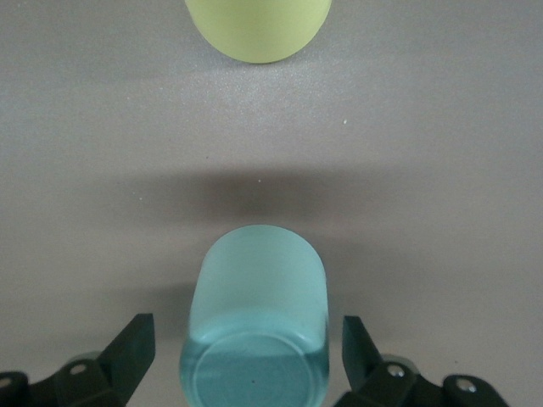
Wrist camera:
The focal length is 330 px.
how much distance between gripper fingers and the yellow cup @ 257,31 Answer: 135 millimetres
